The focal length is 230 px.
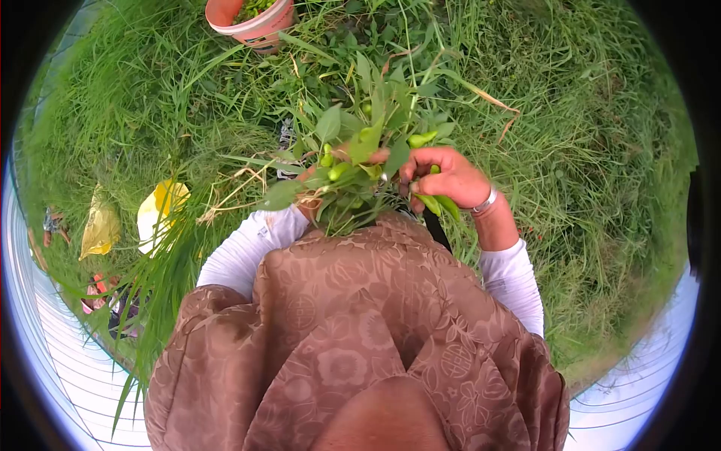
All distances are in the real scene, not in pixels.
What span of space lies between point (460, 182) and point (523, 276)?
0.161 meters

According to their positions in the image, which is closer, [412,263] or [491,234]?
[412,263]

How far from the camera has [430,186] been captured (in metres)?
0.244

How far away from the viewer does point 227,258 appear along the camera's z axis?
276 millimetres

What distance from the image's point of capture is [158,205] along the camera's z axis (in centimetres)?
79.8

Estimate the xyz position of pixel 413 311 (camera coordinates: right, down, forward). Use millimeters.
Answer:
(45, 66, 161)

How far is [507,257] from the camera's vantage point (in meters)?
0.244

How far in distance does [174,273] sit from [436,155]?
0.698m

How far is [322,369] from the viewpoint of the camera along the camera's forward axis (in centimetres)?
11.1

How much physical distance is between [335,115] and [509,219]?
245 millimetres

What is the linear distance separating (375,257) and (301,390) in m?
0.112

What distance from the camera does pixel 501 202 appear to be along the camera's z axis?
234mm

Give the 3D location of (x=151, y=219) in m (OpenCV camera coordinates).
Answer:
(-1.012, -0.020, 0.818)

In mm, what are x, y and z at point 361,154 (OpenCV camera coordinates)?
(8, -75, 243)

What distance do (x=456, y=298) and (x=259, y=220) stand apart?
0.255 metres

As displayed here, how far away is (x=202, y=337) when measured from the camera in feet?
0.372

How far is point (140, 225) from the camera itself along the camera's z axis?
2.821 ft

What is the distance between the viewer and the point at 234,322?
0.126 meters

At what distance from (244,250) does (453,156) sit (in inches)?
11.24
